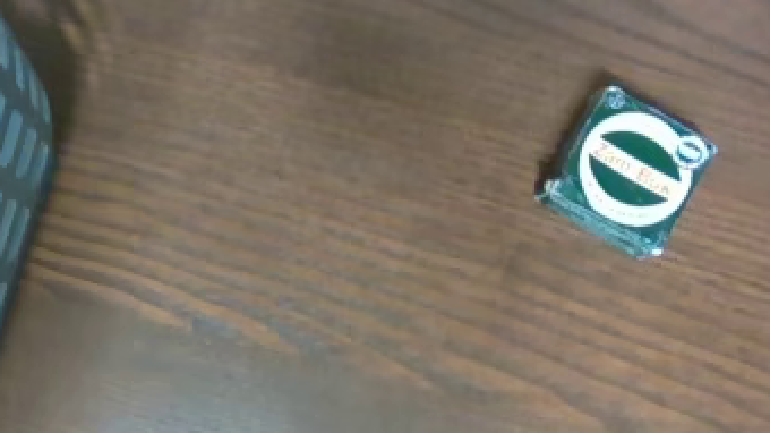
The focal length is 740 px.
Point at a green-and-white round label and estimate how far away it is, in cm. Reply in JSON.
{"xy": [637, 157], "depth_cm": 35.7}
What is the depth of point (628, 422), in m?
0.38
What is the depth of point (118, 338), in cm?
38.4
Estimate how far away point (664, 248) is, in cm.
38.0
